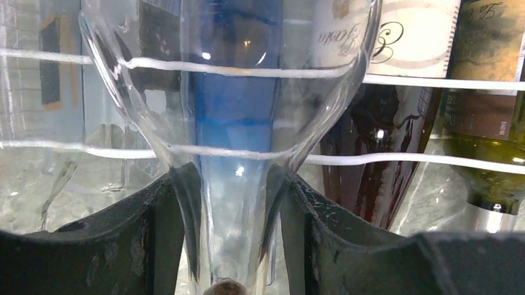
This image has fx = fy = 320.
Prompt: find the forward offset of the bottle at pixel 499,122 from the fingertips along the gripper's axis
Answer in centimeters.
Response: roughly 4.4 centimeters

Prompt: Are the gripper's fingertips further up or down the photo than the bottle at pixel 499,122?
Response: down

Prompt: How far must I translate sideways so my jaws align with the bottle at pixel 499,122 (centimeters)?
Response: 15.7 centimeters to the right

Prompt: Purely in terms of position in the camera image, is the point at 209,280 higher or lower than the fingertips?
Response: lower

